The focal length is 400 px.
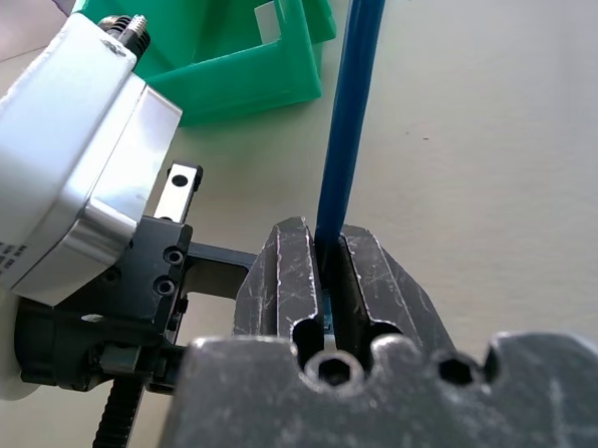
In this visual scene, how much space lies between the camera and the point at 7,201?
5.9cm

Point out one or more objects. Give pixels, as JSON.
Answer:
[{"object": "blue cable", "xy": [355, 96]}]

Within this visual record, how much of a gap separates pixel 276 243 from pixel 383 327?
0.034 metres

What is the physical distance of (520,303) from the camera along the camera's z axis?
5.48 inches

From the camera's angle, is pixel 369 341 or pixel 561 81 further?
pixel 561 81

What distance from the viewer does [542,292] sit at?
138 millimetres

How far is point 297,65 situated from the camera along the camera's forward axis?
0.606 feet

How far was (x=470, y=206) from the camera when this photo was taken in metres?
0.161

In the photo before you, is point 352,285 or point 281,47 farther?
point 281,47

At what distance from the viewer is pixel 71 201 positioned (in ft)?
0.206

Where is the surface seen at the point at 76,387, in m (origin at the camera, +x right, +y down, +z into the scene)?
(-0.063, 0.047, 0.110)

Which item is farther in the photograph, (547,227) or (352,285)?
(547,227)

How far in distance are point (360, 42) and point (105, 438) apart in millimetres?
122

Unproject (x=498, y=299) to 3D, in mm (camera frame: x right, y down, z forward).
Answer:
(71, 27, 143)

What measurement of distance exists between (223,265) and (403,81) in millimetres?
134

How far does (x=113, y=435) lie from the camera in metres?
0.112

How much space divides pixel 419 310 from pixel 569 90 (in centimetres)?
14.8

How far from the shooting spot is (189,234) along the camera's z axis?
0.403 feet
